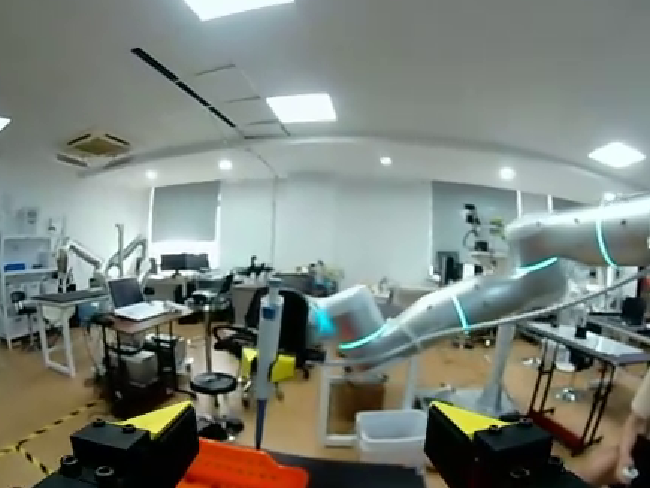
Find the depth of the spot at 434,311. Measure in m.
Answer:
0.55
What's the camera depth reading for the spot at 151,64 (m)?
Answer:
1.88
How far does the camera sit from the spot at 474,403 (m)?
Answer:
1.97
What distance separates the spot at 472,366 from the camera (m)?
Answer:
3.21
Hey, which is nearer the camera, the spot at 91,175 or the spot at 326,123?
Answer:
spot at 326,123
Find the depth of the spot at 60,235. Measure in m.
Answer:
3.63
